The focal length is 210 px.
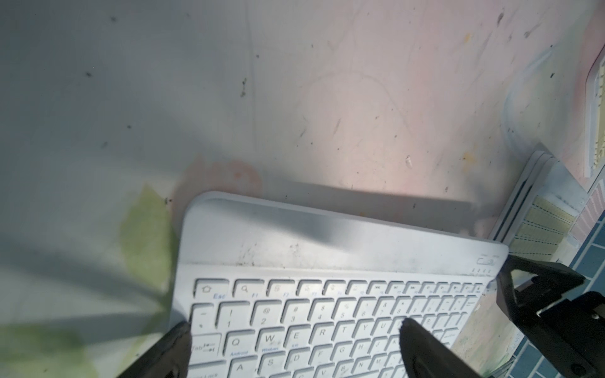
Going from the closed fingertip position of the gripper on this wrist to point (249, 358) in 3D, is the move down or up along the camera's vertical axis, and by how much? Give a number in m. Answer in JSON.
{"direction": "down", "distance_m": 0.028}

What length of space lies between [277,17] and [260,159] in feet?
0.158

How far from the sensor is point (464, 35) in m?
0.121

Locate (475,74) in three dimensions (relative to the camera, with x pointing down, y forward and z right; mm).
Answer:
(-77, 137, 116)

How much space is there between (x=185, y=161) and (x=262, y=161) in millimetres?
29

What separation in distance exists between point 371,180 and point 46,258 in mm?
141

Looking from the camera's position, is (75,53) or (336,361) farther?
(336,361)

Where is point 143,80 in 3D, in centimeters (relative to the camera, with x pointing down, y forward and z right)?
(-3.5, 6.5, -4.7)

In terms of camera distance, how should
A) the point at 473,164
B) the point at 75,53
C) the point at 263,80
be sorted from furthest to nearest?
the point at 473,164
the point at 263,80
the point at 75,53

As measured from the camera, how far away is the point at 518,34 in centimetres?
14.3

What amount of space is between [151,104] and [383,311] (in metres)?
0.176

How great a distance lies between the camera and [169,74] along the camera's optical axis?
0.222ft

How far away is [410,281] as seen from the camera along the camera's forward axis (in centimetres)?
15.5

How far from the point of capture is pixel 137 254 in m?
0.081

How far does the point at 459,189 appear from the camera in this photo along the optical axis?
17.4 cm

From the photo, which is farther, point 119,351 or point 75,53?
point 119,351

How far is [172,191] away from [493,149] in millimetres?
241

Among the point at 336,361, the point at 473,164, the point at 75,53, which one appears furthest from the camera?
the point at 473,164

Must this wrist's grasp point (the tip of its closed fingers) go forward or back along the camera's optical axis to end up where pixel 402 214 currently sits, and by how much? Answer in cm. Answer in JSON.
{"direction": "forward", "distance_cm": 5.5}

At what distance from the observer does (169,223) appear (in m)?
0.082

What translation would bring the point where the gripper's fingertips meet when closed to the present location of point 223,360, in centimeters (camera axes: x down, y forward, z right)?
(2.4, 1.2, -3.7)

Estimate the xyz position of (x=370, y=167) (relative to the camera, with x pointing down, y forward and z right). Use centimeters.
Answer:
(-1.8, 12.1, 4.3)

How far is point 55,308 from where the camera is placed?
0.243 ft

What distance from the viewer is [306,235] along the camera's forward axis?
10.4 centimetres

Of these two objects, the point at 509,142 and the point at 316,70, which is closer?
the point at 316,70

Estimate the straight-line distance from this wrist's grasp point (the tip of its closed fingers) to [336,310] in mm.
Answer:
47

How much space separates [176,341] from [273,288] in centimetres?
4.3
